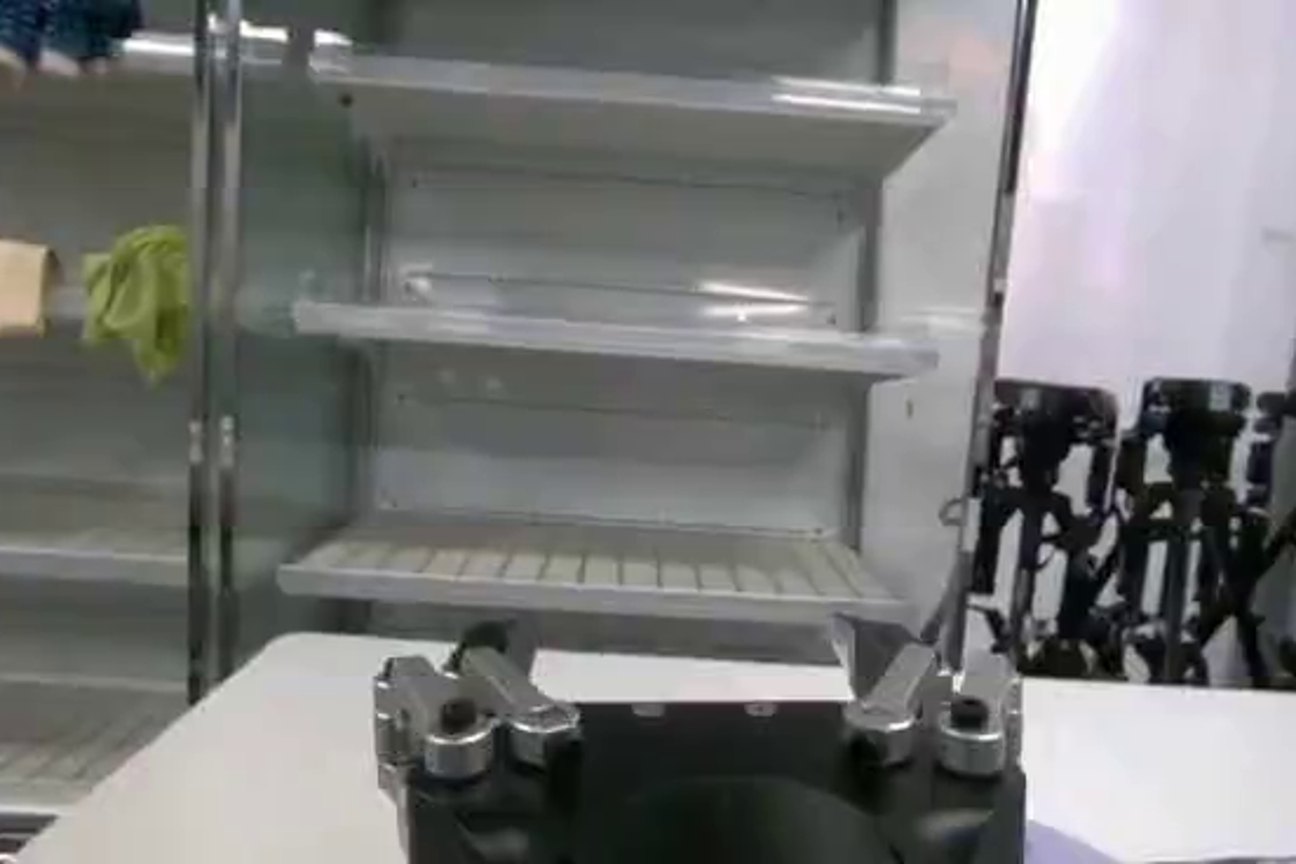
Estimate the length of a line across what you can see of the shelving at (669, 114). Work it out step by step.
Real size ~ 86.9 cm
Edges: (327, 88), (929, 135)
Size in pixels = sqrt((929 - 327)**2 + (135 - 88)**2) = 604 px
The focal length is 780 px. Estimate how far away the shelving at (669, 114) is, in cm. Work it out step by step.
Depth = focal length * real size / size in pixels = 780 * 86.9 / 604 = 112.2 cm
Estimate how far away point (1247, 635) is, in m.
1.325
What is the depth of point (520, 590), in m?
1.097
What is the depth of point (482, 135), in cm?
126.8
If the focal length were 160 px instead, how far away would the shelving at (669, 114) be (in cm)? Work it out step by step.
Depth = focal length * real size / size in pixels = 160 * 86.9 / 604 = 23.0 cm
